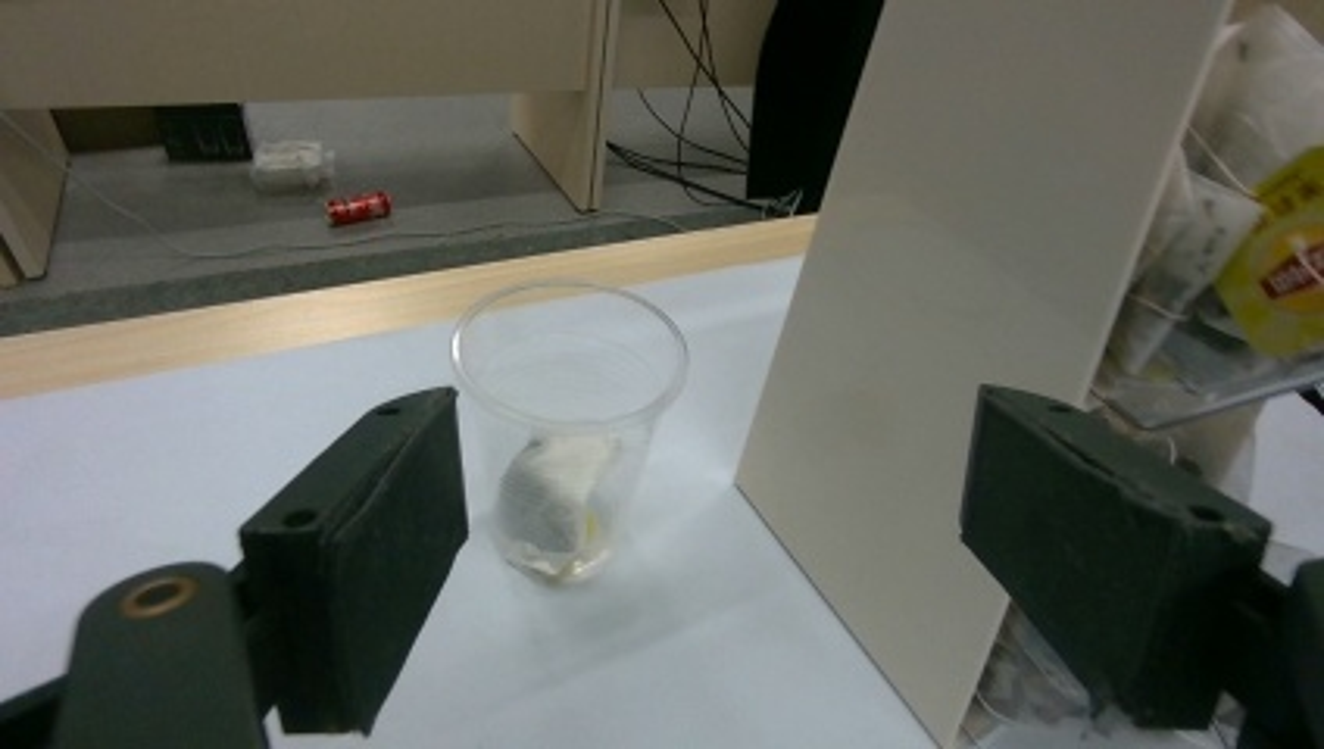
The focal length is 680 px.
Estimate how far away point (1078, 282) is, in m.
0.147
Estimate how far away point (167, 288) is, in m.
1.336
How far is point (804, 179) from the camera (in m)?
1.594
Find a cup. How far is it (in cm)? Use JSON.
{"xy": [566, 351], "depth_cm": 23.8}
